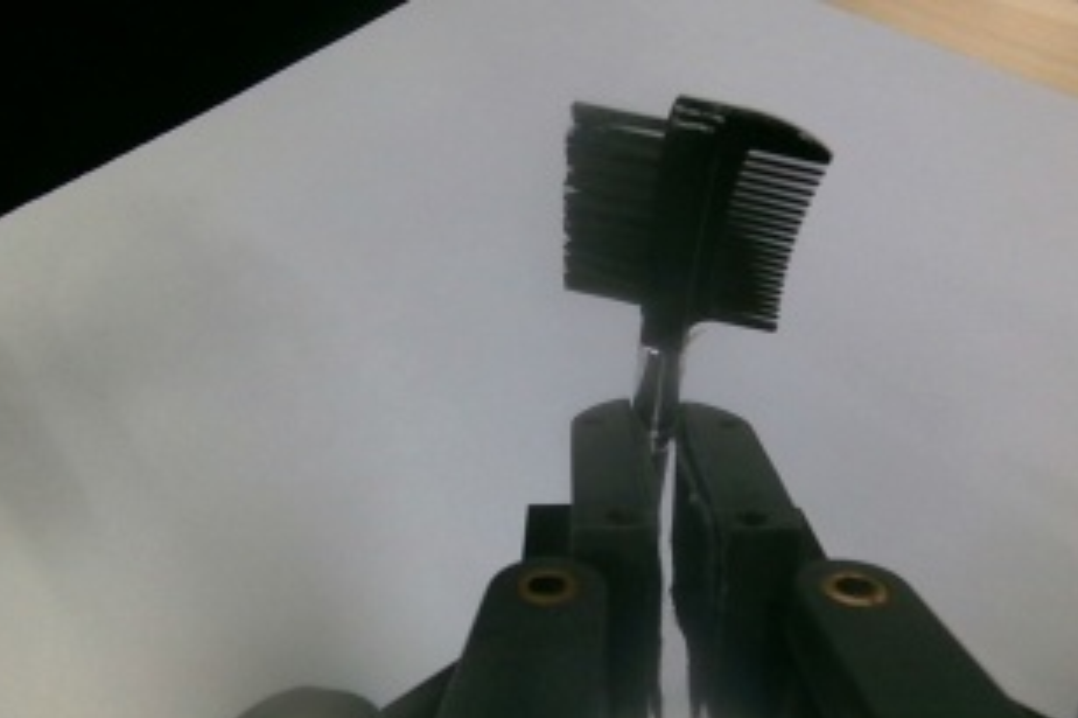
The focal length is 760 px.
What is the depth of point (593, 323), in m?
0.276
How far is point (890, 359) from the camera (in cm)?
24.5
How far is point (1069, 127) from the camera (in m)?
0.293
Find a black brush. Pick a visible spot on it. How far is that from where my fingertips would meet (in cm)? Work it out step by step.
Where the fingertips would meet: at (646, 462), depth ~ 11.2 cm
Black brush: at (694, 183), depth ~ 8.3 cm
Ahead = object depth - fingertip depth = 8.3 - 11.2 = -2.9 cm
Right of the fingertips ~ 0.3 cm
Down from the fingertips ~ -3.2 cm
Straight-line distance = sqrt(ahead**2 + right**2 + down**2) = sqrt((-2.9)**2 + 0.3**2 + (-3.2)**2) = 4.3 cm
